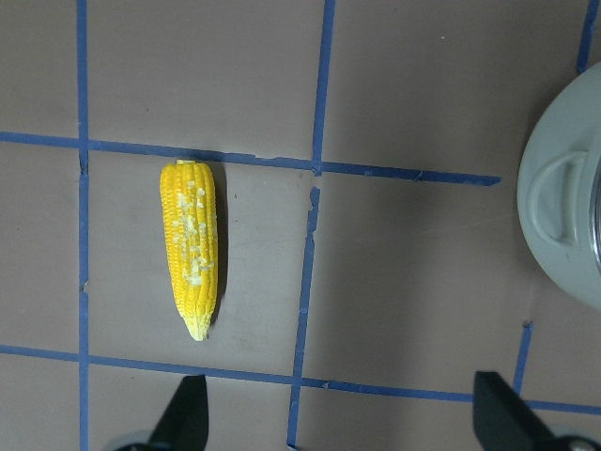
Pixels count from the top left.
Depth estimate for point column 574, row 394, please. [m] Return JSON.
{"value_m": 0.477}
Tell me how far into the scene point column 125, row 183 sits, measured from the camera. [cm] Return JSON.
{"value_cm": 44.9}
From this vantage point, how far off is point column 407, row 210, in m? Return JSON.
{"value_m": 0.444}
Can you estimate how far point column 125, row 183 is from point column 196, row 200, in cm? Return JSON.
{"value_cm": 9.7}
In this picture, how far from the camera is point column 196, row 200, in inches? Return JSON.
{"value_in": 15.9}
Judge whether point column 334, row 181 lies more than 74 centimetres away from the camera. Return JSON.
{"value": false}
